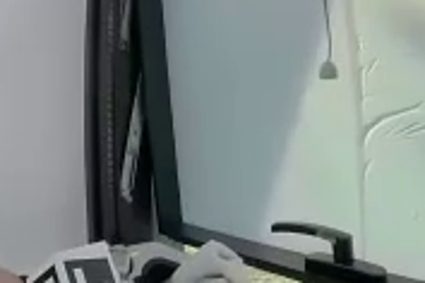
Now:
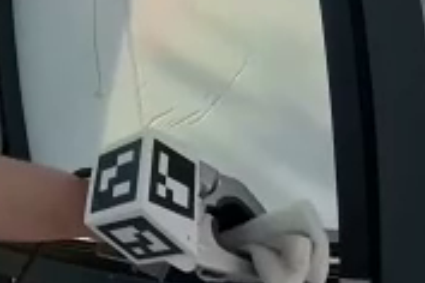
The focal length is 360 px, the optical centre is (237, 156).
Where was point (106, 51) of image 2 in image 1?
[305, 14]
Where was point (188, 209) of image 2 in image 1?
moved
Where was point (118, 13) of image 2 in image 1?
out of view
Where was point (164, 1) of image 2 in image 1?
out of view
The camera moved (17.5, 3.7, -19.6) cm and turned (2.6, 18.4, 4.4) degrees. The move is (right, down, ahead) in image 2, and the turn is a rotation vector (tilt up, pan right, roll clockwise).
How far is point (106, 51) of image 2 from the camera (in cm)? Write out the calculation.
Match in image 1: (305, 14)
Lens distortion: too large to triangulate
Depth by eye ≈ 64.2 cm
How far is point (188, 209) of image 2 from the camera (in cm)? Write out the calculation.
Match in image 1: it moved, so can't triangulate
Depth by eye ≈ 26.2 cm
